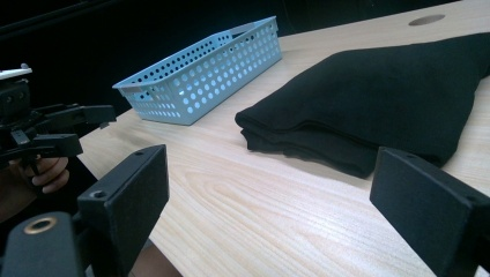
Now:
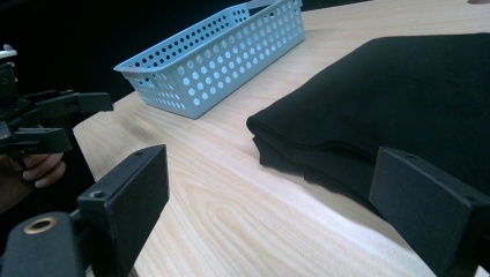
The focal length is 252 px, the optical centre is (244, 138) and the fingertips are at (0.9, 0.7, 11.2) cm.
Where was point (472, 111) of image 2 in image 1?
[403, 95]
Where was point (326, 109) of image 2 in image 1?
[298, 102]
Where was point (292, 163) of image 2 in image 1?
[274, 143]
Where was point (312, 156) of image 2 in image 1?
[289, 135]
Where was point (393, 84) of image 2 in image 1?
[348, 82]
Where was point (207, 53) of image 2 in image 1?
[198, 68]
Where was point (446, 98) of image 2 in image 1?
[387, 88]
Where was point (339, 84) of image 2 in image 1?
[308, 85]
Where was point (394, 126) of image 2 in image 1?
[350, 109]
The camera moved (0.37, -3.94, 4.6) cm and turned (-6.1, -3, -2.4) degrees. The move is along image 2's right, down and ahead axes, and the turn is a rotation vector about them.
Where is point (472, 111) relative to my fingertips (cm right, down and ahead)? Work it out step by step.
In image 1: (403, 95)
Lens distortion: small
With the camera's turn undone = (403, 95) rotated by (6.1, 3, 2.4) degrees = (429, 72)
Parallax in x = 429 - 472 = -43 px
Pixels from centre = 429 - 244 = 185 px
Depth = (focal length * move right - pixels from centre * move ahead) / parallax = (252 * 0.37 - 185 * 4.6) / (-43) = (93.24 - 851) / (-43) = -757.76 / (-43) = 17.6 cm
Right of the camera = (x - centre x) * depth / focal length = (472 - 244) * 17.6 / 252 = 15.9 cm
Down from the camera = (y - centre y) * depth / focal length = (111 - 138) * 17.6 / 252 = -1.9 cm
From the fingertips = (right, down, depth) - fingertips = (15.9, -1.9, 17.6) - (0.9, 0.7, 11.2) = (15.0, -2.6, 6.4) cm
If I closed now, would that point be between the fingertips? no
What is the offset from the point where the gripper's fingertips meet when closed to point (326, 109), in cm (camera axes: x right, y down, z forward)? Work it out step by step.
In image 1: (298, 102)
Lens distortion: small
With the camera's turn undone = (298, 102) rotated by (6.1, 3, 2.4) degrees = (315, 76)
Parallax in y = 76 - 109 = -33 px
Pixels from centre = 76 - 138 = -62 px
Depth = (focal length * move down - pixels from centre * move ahead) / parallax = (252 * (-3.94) - (-62) * 4.6) / (-33) = (-992.88 - (-285.2)) / (-33) = -707.68 / (-33) = 21.4 cm
Right of the camera = (x - centre x) * depth / focal length = (326 - 244) * 21.4 / 252 = 7.0 cm
Down from the camera = (y - centre y) * depth / focal length = (109 - 138) * 21.4 / 252 = -2.5 cm
From the fingertips = (right, down, depth) - fingertips = (7.0, -2.5, 21.4) - (0.9, 0.7, 11.2) = (6.1, -3.2, 10.2) cm
If I closed now, would that point be between the fingertips? no
